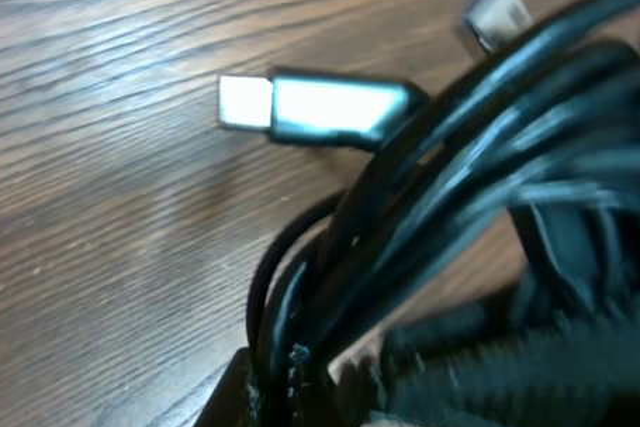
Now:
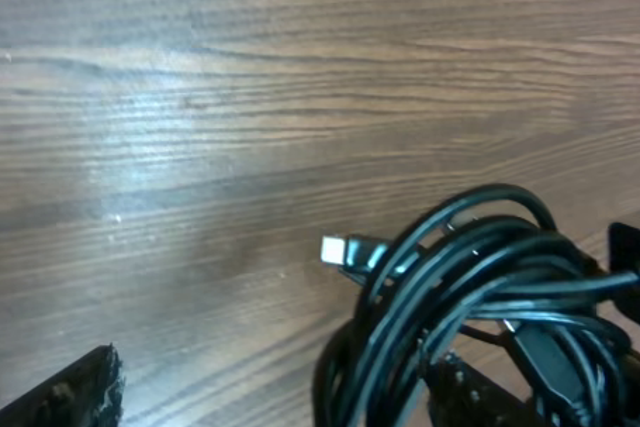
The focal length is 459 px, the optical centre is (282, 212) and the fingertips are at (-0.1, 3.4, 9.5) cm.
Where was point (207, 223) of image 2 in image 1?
[105, 232]
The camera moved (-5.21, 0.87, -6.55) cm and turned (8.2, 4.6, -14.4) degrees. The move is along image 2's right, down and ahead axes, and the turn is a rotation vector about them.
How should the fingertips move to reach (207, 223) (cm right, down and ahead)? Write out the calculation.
Same point in image 1: (105, 232)
Lens distortion: small
With the camera's turn undone = (105, 232) rotated by (-8.2, -4.6, 14.4) degrees = (52, 248)
Shift in x = 52 - 207 = -155 px
Pixels from centre = 52 - 282 = -230 px
Depth = (focal length · move right - pixels from centre · move ahead) / shift = (459 · (-5.21) - (-230) · (-6.55)) / (-155) = (-2391.39 - 1506.5) / (-155) = -3897.89 / (-155) = 25.1 cm
Right of the camera = (x - centre x) · depth / focal length = (207 - 282) · 25.1 / 459 = -4.1 cm
Down from the camera = (y - centre y) · depth / focal length = (223 - 212) · 25.1 / 459 = 0.6 cm
Offset = (right, down, depth) - fingertips = (-4.1, 0.6, 25.1) - (-0.1, 3.4, 9.5) = (-4.0, -2.8, 15.6) cm
Would the fingertips close on that exact spot? no
